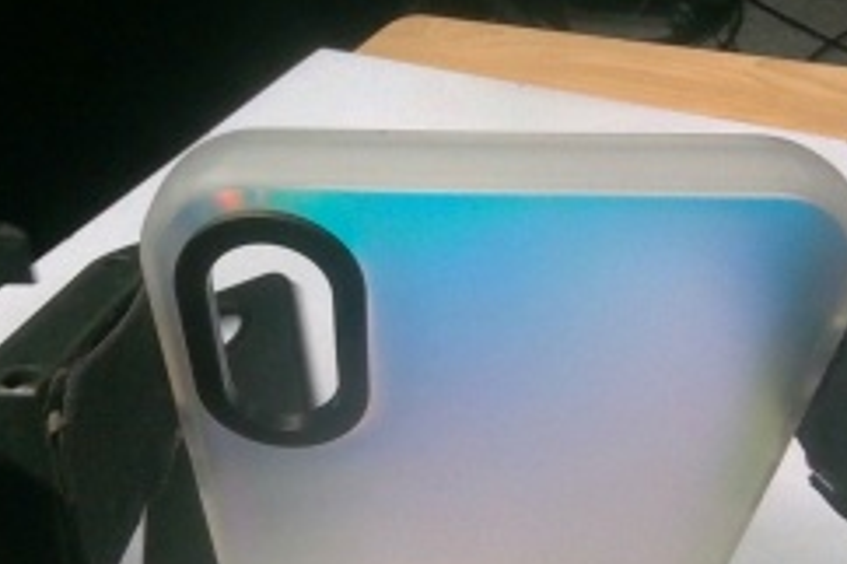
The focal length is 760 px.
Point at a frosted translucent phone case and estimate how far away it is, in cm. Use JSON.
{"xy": [593, 285], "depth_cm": 6.9}
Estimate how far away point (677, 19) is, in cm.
166.4
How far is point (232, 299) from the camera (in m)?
0.396
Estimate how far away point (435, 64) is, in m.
0.582
